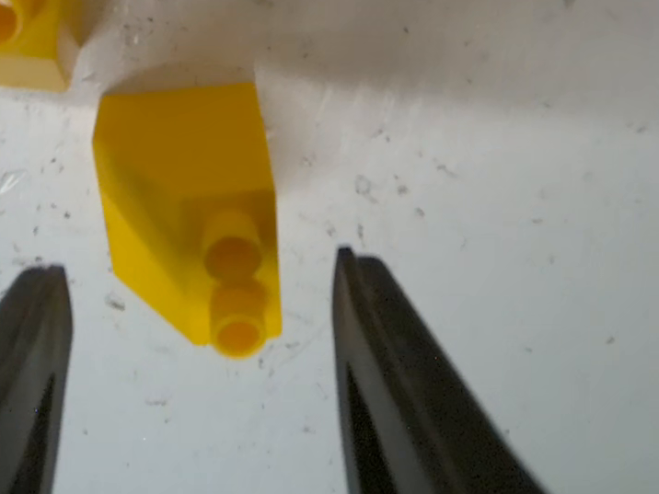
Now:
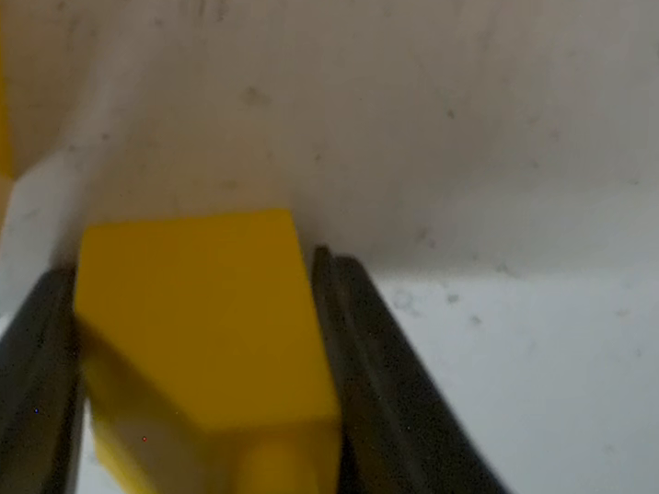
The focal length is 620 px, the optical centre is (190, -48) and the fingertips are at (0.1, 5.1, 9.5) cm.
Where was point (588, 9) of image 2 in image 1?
out of view
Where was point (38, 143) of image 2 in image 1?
[101, 19]
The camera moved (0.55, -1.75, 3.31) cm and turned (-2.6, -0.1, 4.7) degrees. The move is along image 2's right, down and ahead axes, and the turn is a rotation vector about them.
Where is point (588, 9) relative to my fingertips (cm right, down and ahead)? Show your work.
Same point in image 1: out of view, so can't triangulate
Depth ≈ 9.0 cm
Right of the camera = (x - centre x) · depth / focal length = (588 - 190) · 9.0 / 620 = 5.8 cm
Down from the camera = (y - centre y) · depth / focal length = (9 - (-48)) · 9.0 / 620 = 0.8 cm
From the fingertips = (right, down, depth) - fingertips = (5.8, 0.8, 9.0) - (0.1, 5.1, 9.5) = (5.7, -4.3, -0.5) cm
Between the fingers? no
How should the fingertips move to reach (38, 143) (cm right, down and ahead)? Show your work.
Same point in image 1: (101, 19)
Lens distortion: small
Without the rotation = (101, 19) rotated by (2.6, 0.1, -4.7) degrees = (107, -2)
Disparity in y = -2 - 143 = -145 px
Pixels from centre = -2 - (-48) = 46 px
Depth = (focal length · move down - pixels from centre · move ahead) / disparity = (620 · (-1.75) - 46 · 3.31) / (-145) = (-1085 - 152.26) / (-145) = -1237.26 / (-145) = 8.5 cm
Right of the camera ≈ -2.1 cm
Down from the camera ≈ 2.4 cm
From the fingertips = (right, down, depth) - fingertips = (-2.1, 2.4, 8.5) - (0.1, 5.1, 9.5) = (-2.2, -2.7, -1.0) cm
Between the fingers? no
